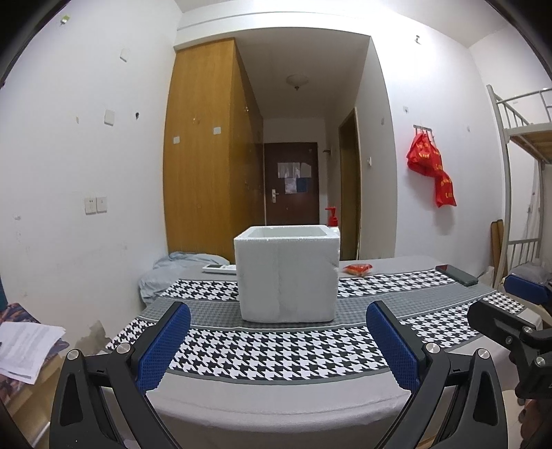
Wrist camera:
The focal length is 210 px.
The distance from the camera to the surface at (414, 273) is 56 centimetres.
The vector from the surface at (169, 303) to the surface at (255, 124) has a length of 292 centimetres.
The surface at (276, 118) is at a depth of 369 centimetres.
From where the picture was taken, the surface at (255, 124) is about 272 centimetres away.
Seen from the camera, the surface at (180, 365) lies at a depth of 25 centimetres.
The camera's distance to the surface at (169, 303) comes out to 44 centimetres.
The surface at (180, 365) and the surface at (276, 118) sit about 430 centimetres from each other.
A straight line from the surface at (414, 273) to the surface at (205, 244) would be 146 centimetres long.
